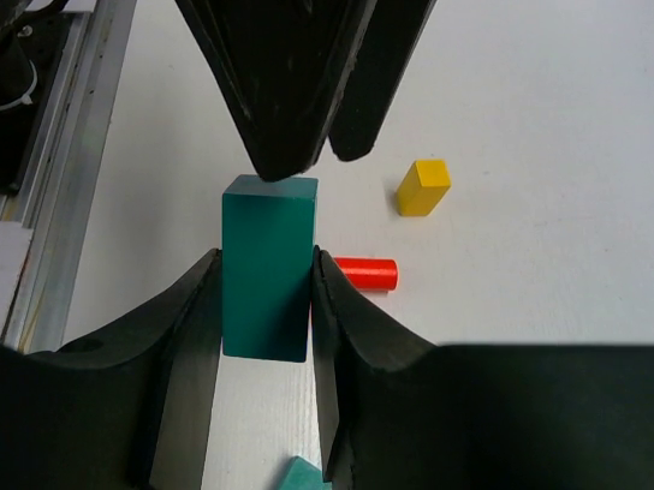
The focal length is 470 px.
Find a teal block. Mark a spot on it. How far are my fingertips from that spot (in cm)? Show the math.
Where the fingertips would meet: at (268, 261), depth ≈ 14.9 cm
Teal block: at (268, 219), depth ≈ 12.5 cm
Ahead = object depth − fingertip depth = 12.5 − 14.9 = -2.4 cm
Right of the fingertips ≈ 0.1 cm
Down from the fingertips ≈ -1.4 cm
Straight-line distance = √(ahead² + right² + down²) = √((-2.4)² + 0.1² + (-1.4)²) = 2.8 cm
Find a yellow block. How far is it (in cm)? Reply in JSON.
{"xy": [426, 183], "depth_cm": 36.0}
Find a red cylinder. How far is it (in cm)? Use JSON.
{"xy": [375, 274], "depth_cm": 35.1}
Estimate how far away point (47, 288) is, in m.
0.347
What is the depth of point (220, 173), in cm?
40.4
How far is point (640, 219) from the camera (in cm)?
42.7
